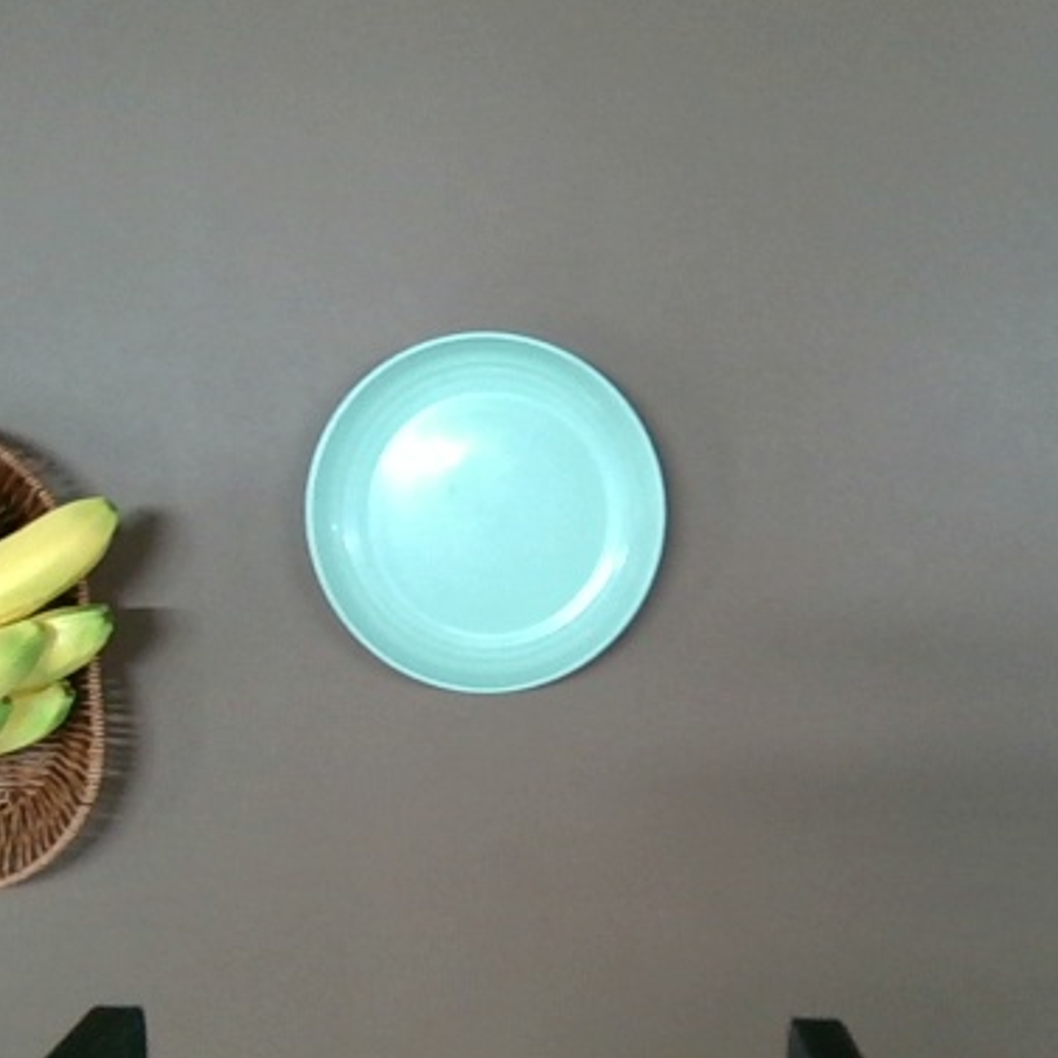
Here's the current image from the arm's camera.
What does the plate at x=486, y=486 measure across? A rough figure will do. About 20 cm, judging by the image.
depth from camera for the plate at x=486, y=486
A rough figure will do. Around 62 cm.
